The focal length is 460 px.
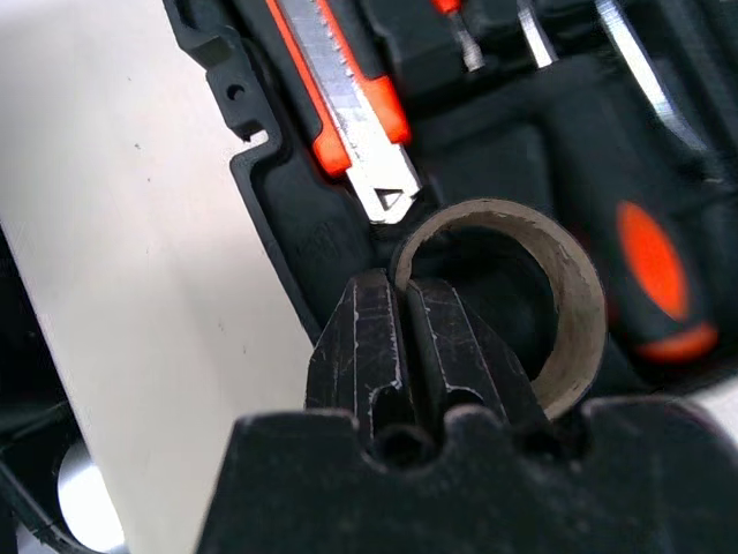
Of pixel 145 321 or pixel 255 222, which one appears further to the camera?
pixel 145 321

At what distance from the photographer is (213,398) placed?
148mm

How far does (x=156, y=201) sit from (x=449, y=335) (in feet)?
0.401

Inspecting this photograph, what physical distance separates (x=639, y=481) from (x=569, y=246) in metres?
0.075

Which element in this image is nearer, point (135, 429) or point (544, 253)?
point (544, 253)

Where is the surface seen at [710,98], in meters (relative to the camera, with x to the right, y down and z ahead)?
(0.096, -0.049, 0.124)

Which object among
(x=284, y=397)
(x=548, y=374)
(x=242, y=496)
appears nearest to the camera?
(x=242, y=496)

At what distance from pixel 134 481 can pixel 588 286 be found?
15.0cm

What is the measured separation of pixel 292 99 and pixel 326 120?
12mm

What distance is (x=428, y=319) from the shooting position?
0.263 ft

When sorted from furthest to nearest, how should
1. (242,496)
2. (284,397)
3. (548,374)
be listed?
(284,397)
(548,374)
(242,496)

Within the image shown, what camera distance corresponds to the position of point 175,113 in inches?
6.13

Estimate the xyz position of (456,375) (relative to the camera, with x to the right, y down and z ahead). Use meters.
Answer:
(0.013, 0.014, 0.065)

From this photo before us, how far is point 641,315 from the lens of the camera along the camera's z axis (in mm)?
117

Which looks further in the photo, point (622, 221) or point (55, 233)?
point (55, 233)

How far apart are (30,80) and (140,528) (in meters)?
0.159

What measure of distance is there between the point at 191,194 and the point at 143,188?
17 millimetres

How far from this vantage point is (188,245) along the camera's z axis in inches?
6.01

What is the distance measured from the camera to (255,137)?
0.134 meters

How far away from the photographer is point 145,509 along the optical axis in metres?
0.146

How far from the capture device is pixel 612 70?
13.1 centimetres

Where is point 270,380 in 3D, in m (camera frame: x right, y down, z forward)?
(-0.030, 0.033, 0.147)

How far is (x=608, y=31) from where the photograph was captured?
13.3cm
